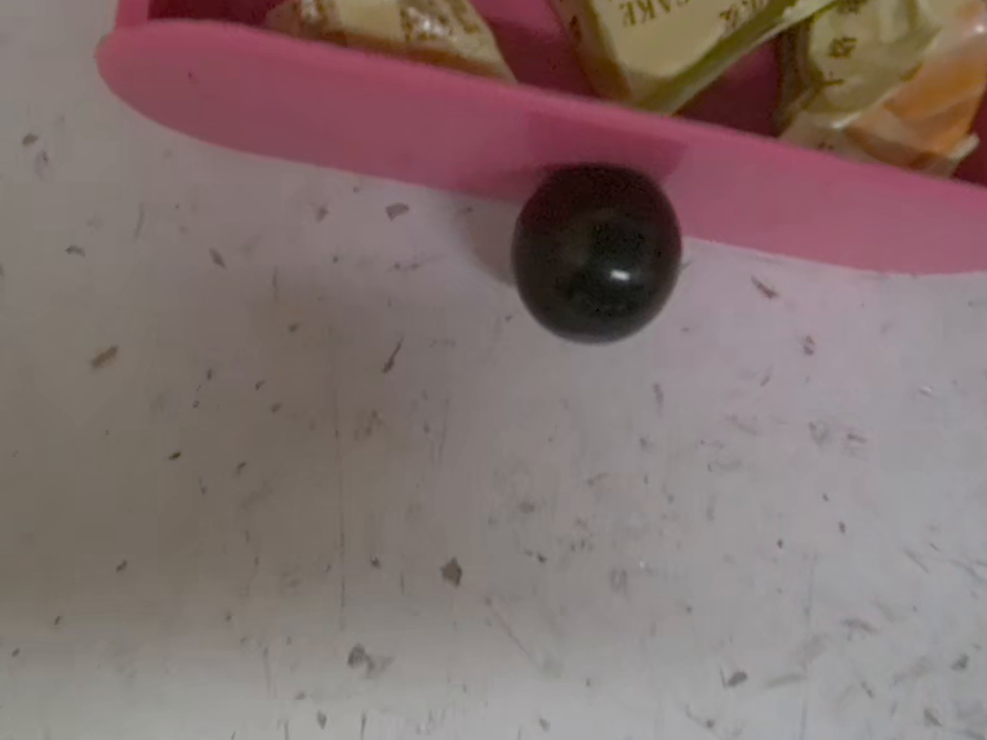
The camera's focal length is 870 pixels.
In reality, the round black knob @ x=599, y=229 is 1.2 in wide.
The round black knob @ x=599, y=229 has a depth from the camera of 5.9 in.
